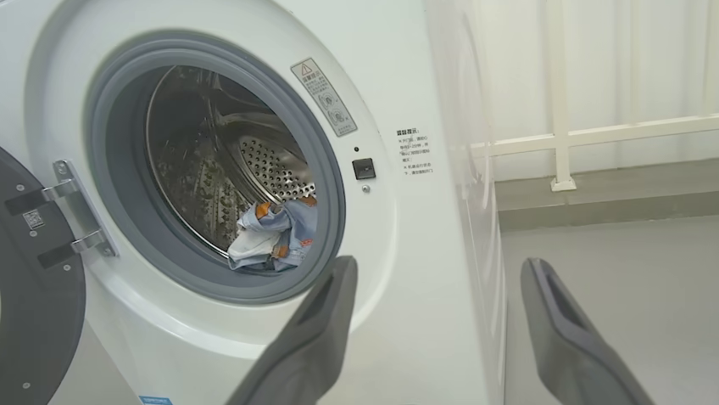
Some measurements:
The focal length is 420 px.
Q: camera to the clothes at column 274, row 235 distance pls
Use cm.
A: 57.6 cm
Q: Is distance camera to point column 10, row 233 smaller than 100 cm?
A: yes
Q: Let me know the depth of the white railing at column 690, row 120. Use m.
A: 0.907 m
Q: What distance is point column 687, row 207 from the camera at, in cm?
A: 90.2 cm
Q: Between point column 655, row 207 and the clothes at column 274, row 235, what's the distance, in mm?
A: 910 mm
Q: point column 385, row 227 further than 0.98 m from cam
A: no
